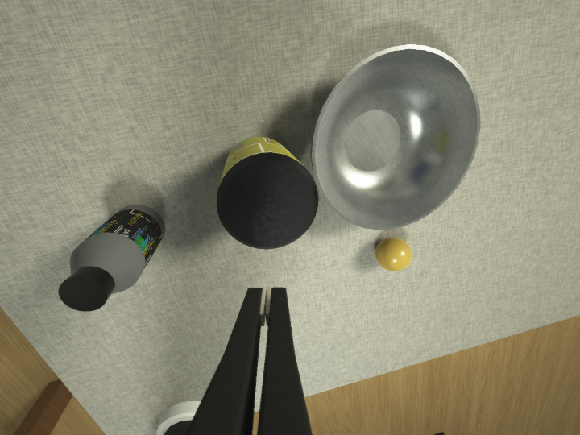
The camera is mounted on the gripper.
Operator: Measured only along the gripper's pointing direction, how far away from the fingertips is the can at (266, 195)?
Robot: The can at (266, 195) is 3.5 inches ahead.
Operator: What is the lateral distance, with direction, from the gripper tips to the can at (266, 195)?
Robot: 0.3 inches left.
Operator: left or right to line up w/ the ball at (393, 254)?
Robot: Right, judging by the image.
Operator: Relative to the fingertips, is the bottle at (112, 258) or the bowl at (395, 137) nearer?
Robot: It's the bottle that's closer.
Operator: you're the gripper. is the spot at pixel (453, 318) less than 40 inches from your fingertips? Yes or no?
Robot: Yes.
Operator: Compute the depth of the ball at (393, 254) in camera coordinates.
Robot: The depth is 12.5 inches.
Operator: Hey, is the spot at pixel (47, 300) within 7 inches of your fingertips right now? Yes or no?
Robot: No.
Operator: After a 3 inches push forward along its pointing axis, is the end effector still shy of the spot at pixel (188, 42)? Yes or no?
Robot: Yes.
